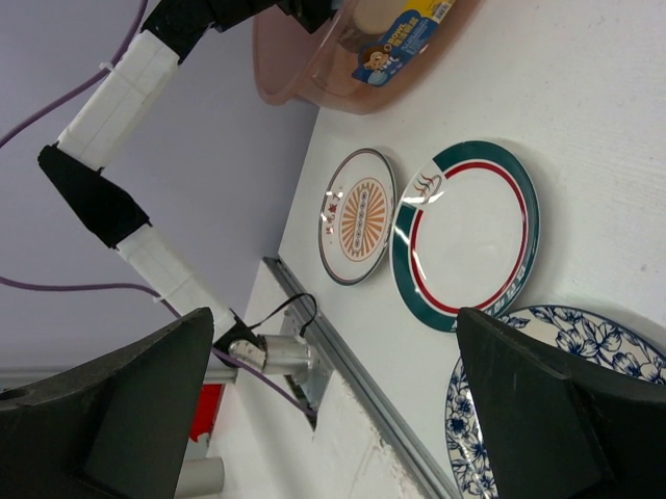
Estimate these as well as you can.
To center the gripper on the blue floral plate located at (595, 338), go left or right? Right
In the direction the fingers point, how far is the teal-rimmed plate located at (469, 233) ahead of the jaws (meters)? 0.216 metres
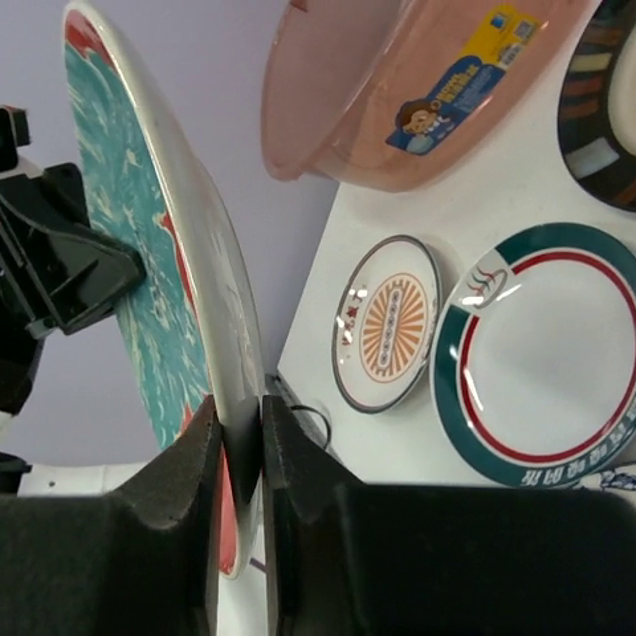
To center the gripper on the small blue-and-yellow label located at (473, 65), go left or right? Right
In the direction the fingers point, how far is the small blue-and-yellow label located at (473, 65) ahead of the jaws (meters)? 0.356 metres
